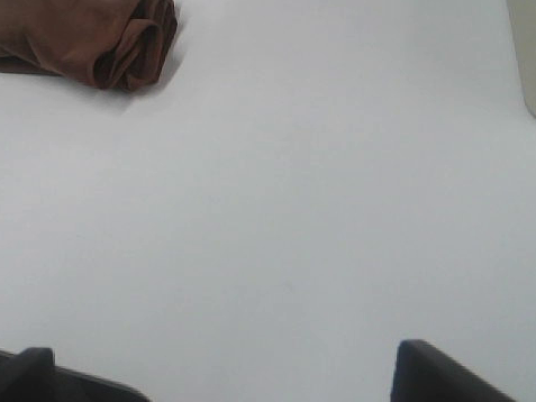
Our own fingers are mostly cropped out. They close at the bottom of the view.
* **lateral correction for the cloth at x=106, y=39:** Left
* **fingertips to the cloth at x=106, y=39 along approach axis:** 0.38 meters
